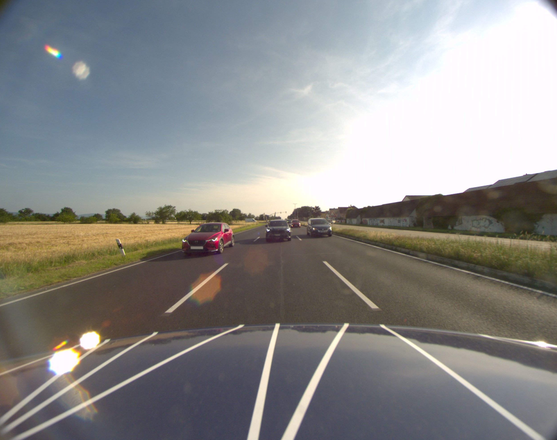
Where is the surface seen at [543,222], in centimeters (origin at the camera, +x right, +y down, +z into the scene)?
(2878, 25, 2223)

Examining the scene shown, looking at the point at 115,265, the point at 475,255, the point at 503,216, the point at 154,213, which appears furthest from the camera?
the point at 154,213

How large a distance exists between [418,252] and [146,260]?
1161 centimetres

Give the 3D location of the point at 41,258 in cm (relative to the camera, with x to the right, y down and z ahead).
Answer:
(-1126, 183, 961)

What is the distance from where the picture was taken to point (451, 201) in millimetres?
36848

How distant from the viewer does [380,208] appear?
64402mm

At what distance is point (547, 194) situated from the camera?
907 inches

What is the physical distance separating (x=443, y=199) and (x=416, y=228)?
7.46 m

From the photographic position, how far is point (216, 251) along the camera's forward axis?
9315mm

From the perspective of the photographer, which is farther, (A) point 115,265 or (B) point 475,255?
(A) point 115,265

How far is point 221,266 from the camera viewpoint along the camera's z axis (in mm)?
7699

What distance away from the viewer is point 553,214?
21.4 metres

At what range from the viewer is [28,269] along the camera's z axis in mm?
7797

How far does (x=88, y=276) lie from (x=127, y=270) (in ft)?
3.53

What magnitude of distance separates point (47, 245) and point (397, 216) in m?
58.6

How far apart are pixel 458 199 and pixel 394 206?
20.4 meters

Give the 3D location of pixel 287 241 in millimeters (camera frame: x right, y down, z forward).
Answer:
(703, 1658, 15341)

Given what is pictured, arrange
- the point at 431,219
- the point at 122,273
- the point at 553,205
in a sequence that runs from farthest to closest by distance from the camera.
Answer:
the point at 431,219 → the point at 553,205 → the point at 122,273

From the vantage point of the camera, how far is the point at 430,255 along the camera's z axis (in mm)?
7461

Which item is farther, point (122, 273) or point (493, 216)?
point (493, 216)

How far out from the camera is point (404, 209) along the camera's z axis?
164 ft

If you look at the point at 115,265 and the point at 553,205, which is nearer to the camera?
the point at 115,265

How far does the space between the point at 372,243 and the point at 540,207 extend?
2598cm
